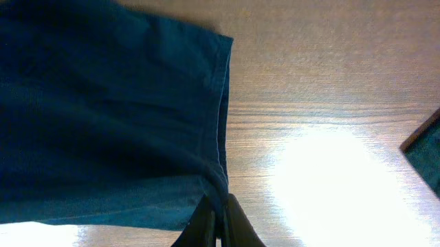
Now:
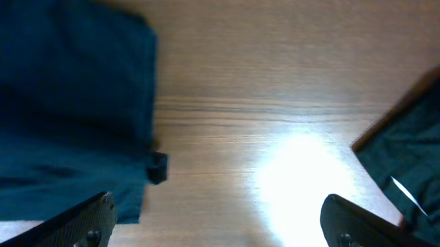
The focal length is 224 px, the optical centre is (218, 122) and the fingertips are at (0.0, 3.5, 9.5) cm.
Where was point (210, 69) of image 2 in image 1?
[264, 77]
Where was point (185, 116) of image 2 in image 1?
[240, 121]
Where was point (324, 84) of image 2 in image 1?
[369, 86]
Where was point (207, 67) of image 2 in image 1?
[261, 75]
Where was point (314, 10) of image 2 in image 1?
[357, 20]
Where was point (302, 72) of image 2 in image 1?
[348, 76]
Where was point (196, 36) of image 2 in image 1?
[252, 47]
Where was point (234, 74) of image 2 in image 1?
[285, 80]
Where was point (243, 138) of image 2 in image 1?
[294, 141]
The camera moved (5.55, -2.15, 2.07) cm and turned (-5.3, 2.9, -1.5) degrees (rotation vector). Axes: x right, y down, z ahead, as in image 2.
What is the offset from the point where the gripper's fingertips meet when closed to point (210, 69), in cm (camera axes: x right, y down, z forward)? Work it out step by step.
Same point in image 1: (264, 77)
Lens distortion: small
With the camera's turn undone = (264, 77) rotated by (5.3, -2.9, 1.5) degrees = (255, 57)
Shift in x = 255 − 210 = 45 px
Pixels from centre = 255 − 218 = 37 px
Depth = (focal length × move right − pixels from centre × move ahead) ÷ shift = (224 × 5.55 − 37 × 2.07) ÷ 45 = (1243.2 − 76.59) ÷ 45 = 1166.61 ÷ 45 = 25.9 cm
Right of the camera = (x − centre x) × depth ÷ focal length = (210 − 218) × 25.9 ÷ 224 = -0.9 cm
Down from the camera = (y − centre y) × depth ÷ focal length = (69 − 122) × 25.9 ÷ 224 = -6.1 cm
From the fingertips = (right, down, depth) − fingertips = (-0.9, -6.1, 25.9) − (0.0, 3.5, 9.5) = (-0.9, -9.6, 16.4) cm
Between the fingers? no
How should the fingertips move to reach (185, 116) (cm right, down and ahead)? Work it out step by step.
Same point in image 1: (240, 121)
Lens distortion: small
With the camera's turn undone = (240, 121) rotated by (5.3, -2.9, 1.5) degrees = (229, 101)
Shift in x = 229 − 185 = 44 px
Pixels from centre = 229 − 218 = 11 px
Depth = (focal length × move right − pixels from centre × move ahead) ÷ shift = (224 × 5.55 − 11 × 2.07) ÷ 44 = (1243.2 − 22.77) ÷ 44 = 1220.43 ÷ 44 = 27.7 cm
Right of the camera = (x − centre x) × depth ÷ focal length = (185 − 218) × 27.7 ÷ 224 = -4.1 cm
Down from the camera = (y − centre y) × depth ÷ focal length = (116 − 122) × 27.7 ÷ 224 = -0.7 cm
From the fingertips = (right, down, depth) − fingertips = (-4.1, -0.7, 27.7) − (0.0, 3.5, 9.5) = (-4.1, -4.2, 18.2) cm
Between the fingers? no
